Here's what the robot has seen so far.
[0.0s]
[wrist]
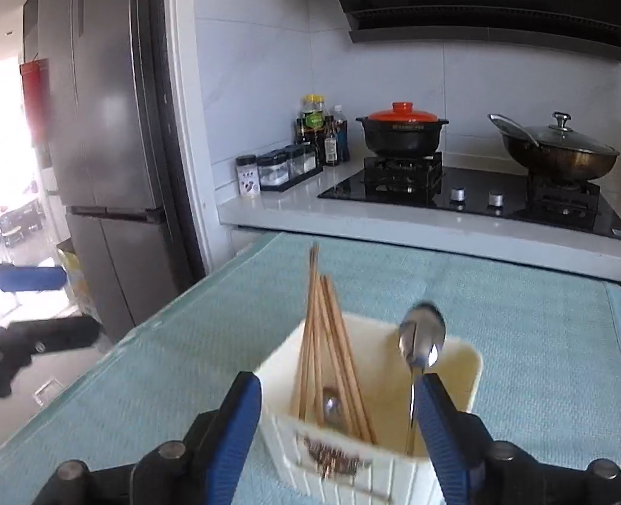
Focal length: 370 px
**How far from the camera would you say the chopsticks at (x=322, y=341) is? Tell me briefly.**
It's 0.321 m away.

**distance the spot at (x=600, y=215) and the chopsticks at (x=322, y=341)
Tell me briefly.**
Approximately 0.765 m.

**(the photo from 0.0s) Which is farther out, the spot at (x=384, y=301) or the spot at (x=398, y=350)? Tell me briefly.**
the spot at (x=384, y=301)

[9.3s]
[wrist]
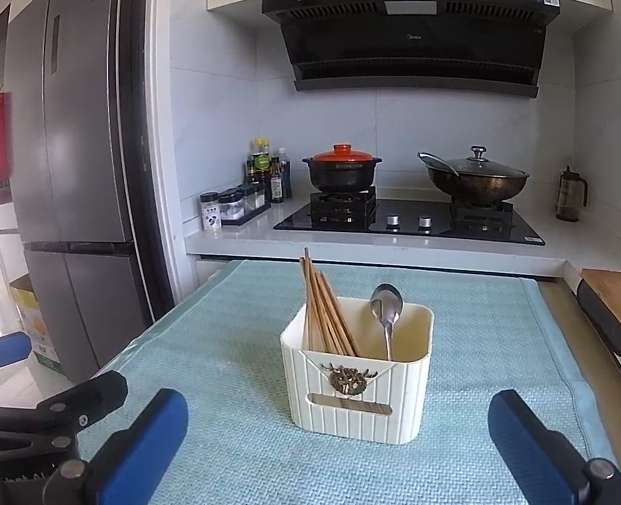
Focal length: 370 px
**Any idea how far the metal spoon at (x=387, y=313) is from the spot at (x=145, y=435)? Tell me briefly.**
My estimate is 0.384 m.

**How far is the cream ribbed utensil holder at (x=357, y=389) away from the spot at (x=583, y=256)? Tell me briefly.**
About 0.745 m, straight-line.

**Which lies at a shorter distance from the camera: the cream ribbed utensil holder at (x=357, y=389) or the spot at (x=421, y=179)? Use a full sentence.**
The cream ribbed utensil holder at (x=357, y=389) is the nearer one.

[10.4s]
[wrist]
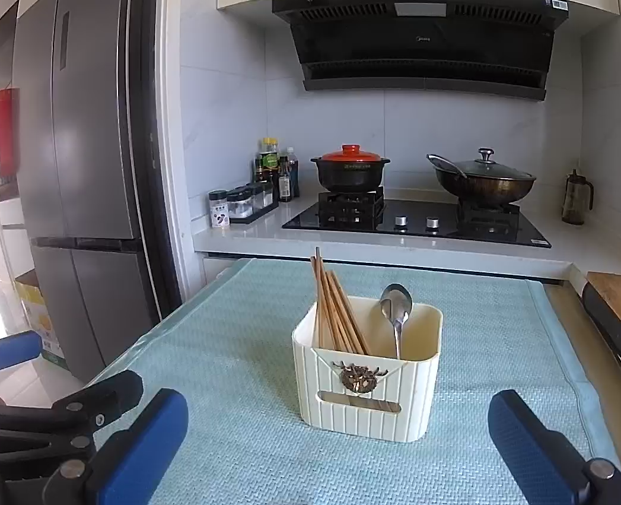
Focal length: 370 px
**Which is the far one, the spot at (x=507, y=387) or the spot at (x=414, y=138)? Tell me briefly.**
The spot at (x=414, y=138) is more distant.

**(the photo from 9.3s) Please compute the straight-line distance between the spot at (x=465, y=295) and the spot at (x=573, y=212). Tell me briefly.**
Around 0.722 m, point to point.

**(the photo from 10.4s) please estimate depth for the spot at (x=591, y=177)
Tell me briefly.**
0.976 m.

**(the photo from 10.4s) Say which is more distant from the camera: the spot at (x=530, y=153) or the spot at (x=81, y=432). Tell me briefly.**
The more distant is the spot at (x=530, y=153).

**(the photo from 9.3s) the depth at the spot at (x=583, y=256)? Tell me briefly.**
0.725 m.

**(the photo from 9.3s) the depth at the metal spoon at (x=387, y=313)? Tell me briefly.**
Close to 0.443 m.

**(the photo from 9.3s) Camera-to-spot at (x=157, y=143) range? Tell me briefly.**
Roughly 0.879 m from the viewpoint.

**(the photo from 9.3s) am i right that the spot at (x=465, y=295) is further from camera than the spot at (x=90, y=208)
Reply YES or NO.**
NO

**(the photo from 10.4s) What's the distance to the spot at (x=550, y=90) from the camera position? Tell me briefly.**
It's roughly 1.043 m from the lens.

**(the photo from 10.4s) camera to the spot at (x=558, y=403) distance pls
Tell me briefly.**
The spot at (x=558, y=403) sits about 0.387 m away.

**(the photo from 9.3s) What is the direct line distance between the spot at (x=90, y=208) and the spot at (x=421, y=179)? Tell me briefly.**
Estimated: 1.182 m.

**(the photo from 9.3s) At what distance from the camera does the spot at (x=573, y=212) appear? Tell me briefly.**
Maybe 1.038 m.

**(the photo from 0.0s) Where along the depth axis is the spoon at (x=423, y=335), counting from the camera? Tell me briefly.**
Looks like 0.288 m.

